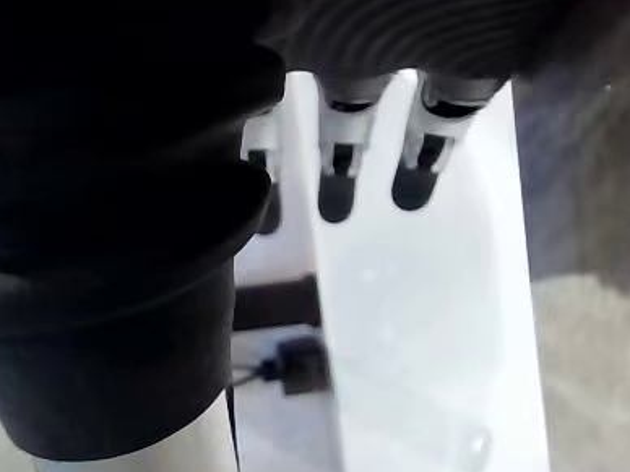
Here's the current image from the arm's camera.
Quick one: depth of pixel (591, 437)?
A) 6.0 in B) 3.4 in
B)
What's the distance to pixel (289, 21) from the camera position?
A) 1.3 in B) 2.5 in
B)
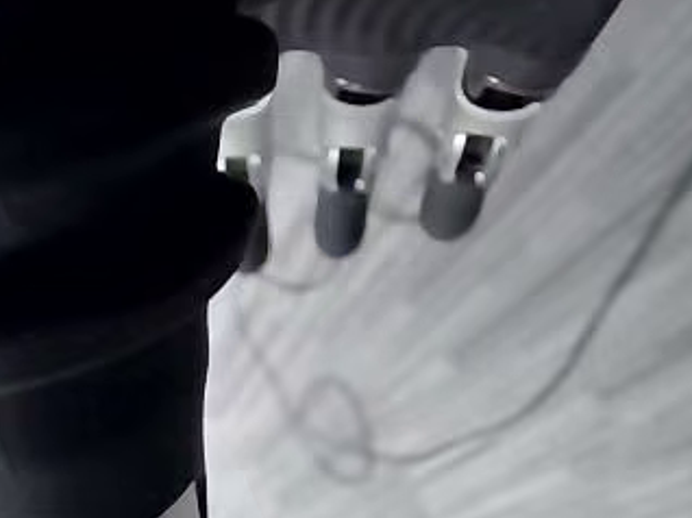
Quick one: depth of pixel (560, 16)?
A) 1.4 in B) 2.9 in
B)
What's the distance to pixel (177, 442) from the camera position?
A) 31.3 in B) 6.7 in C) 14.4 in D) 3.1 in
D)
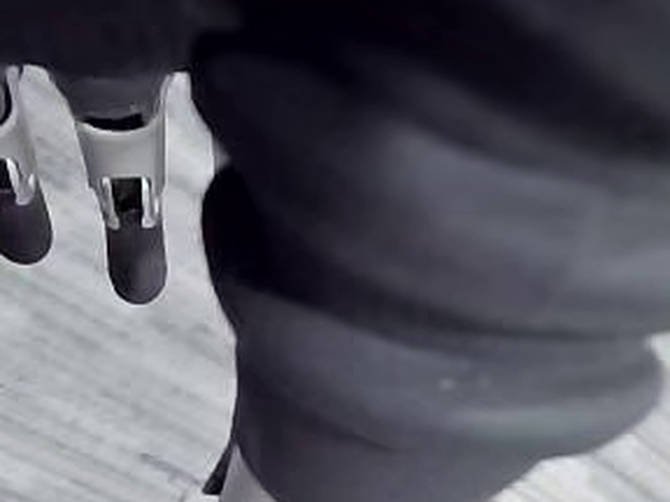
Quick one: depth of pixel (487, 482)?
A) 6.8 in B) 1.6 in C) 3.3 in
C)
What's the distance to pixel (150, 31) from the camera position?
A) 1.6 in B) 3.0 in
B)
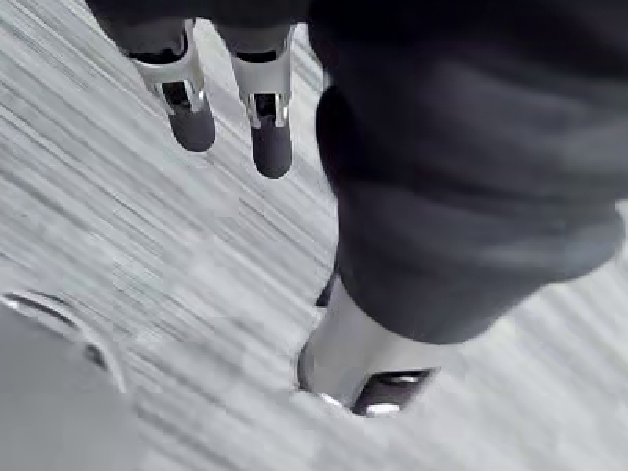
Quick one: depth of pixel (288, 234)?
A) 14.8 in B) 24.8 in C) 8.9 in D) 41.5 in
B)
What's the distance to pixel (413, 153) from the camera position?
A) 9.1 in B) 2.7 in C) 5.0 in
B)
